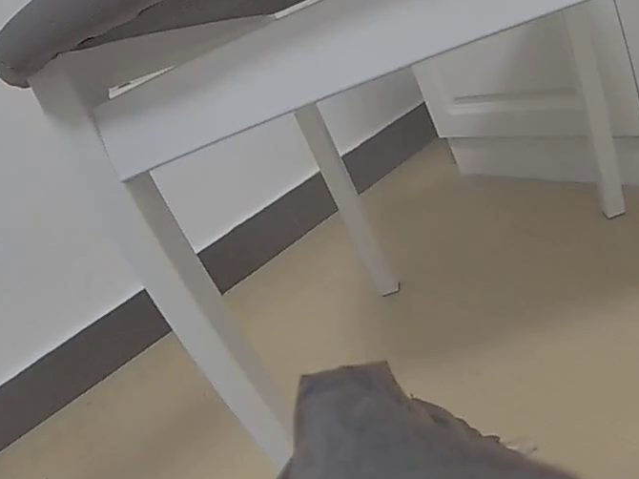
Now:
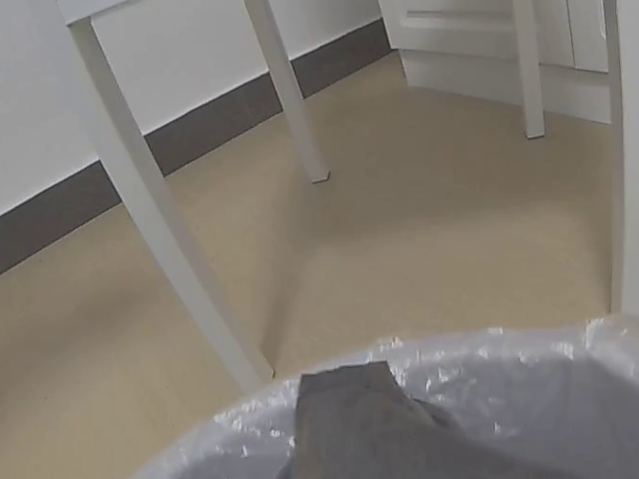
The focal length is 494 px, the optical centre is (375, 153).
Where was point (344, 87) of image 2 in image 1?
[394, 180]
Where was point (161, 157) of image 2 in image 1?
[216, 274]
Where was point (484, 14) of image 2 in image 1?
[544, 92]
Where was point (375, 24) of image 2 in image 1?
[418, 111]
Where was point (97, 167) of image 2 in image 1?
[143, 296]
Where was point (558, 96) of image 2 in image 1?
[634, 168]
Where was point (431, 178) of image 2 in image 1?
[515, 277]
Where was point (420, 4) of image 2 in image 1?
[468, 88]
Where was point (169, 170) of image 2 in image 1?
[225, 287]
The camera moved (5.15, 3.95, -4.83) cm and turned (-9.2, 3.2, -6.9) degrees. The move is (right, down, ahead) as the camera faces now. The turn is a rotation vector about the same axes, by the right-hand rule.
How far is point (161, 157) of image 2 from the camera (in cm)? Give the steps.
In image 1: (216, 274)
Lens distortion: too large to triangulate
Depth by eye ~ 91.3 cm
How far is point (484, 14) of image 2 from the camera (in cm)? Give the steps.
In image 1: (544, 92)
Lens distortion: small
With the camera's turn undone = (544, 92) rotated by (9.2, -3.2, 6.9) degrees = (529, 31)
Shift in x = 529 - 484 = 45 px
Pixels from centre = 529 - 375 = 154 px
Depth = (focal length * move right - pixels from centre * move ahead) / shift = (494 * 5.15 - 154 * (-4.83)) / 45 = (2544.1 - (-743.82)) / 45 = 3287.92 / 45 = 73.1 cm
